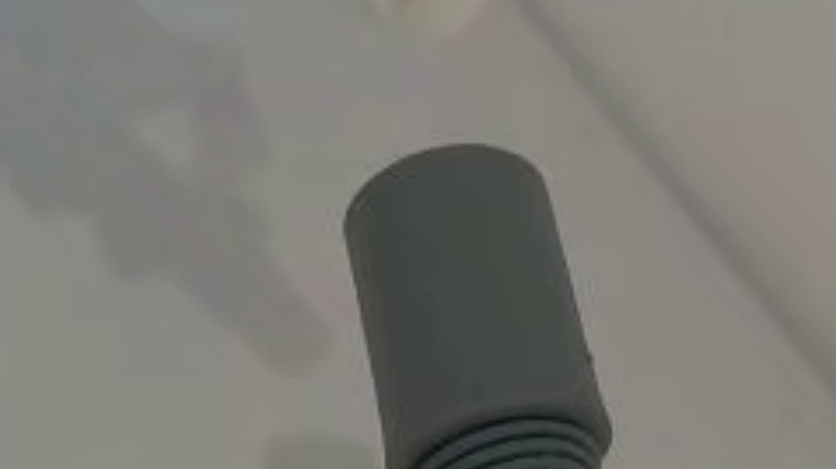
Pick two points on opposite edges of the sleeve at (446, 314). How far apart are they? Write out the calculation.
Physical span: about 2.6 cm
Endpoints: (365, 330), (571, 290)
Span in the image = sqrt((571 - 365)^2 + (330 - 290)^2) = 210 px
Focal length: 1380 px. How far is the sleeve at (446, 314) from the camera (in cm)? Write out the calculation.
Depth = focal length * physical span / span in the image = 1380 * 2.6 / 210 = 17.1 cm
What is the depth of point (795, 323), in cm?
45.2
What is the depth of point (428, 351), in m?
0.168
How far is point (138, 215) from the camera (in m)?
0.386
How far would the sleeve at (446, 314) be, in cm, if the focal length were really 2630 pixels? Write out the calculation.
Depth = focal length * physical span / span in the image = 2630 * 2.6 / 210 = 32.6 cm
